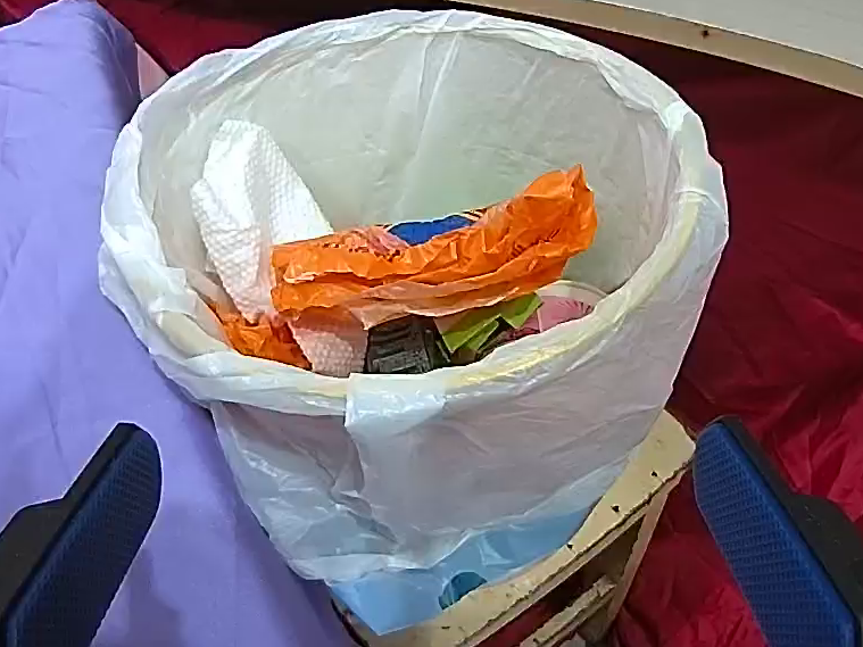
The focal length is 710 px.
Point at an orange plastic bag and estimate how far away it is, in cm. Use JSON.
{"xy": [515, 248], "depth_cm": 27.6}
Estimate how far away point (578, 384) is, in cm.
21.9
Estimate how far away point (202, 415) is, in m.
0.249
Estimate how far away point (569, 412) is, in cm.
23.0
